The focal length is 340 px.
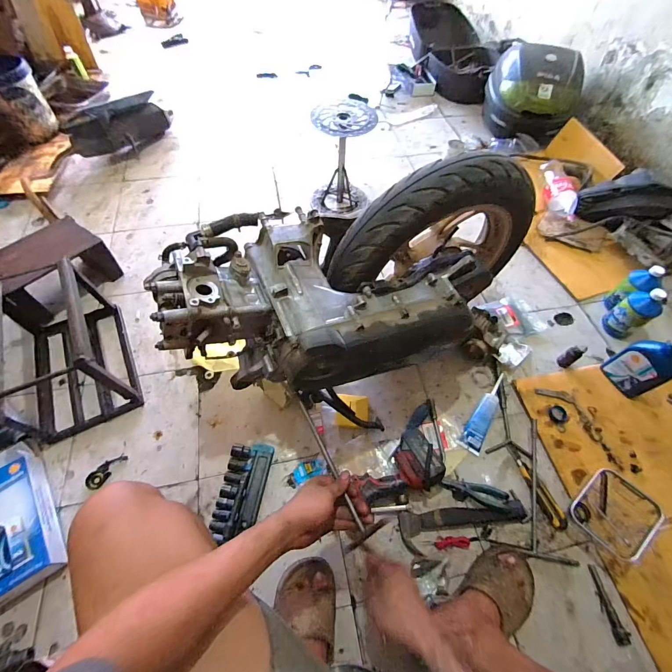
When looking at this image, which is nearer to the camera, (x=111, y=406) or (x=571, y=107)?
(x=111, y=406)

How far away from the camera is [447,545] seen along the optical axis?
75.4 cm

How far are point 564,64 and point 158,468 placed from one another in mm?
2179

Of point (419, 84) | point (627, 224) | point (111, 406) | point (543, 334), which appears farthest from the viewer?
point (419, 84)

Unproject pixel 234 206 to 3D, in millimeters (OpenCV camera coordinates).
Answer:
(-420, -536, 1398)

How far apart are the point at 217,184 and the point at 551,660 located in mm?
1796

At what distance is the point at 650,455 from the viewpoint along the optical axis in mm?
904

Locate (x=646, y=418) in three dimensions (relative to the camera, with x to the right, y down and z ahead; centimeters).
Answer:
(88.2, 23.5, 96.3)

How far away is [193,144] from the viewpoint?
65.81 inches

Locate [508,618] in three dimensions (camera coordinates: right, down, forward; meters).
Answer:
(0.320, 0.525, 0.629)

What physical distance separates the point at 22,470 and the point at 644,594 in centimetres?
140.1

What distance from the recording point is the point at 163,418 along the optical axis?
88.7cm

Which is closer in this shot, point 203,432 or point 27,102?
point 203,432

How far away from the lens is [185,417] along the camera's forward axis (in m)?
0.89

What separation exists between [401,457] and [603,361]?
0.76m

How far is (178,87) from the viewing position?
2015mm

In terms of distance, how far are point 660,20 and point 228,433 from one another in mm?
2244

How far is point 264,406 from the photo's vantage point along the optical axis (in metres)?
0.91

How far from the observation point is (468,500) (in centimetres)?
80.4

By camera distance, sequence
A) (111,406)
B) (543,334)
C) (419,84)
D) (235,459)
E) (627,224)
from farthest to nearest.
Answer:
(419,84), (627,224), (543,334), (111,406), (235,459)

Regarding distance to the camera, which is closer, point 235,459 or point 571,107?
point 235,459

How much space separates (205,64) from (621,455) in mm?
2971

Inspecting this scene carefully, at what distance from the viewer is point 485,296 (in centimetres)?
113.5
